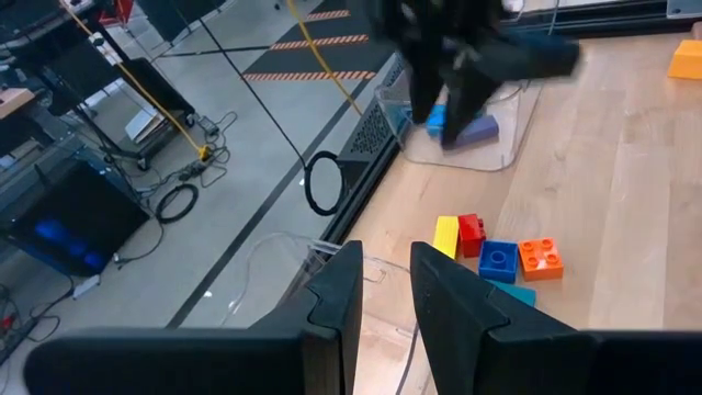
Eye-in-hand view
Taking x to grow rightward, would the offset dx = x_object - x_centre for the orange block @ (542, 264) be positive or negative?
positive
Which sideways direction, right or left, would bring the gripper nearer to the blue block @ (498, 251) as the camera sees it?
right
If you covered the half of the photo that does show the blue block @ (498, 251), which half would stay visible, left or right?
left
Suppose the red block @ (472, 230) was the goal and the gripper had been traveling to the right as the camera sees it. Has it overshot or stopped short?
stopped short
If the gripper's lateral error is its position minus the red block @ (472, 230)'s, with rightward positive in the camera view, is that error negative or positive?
negative
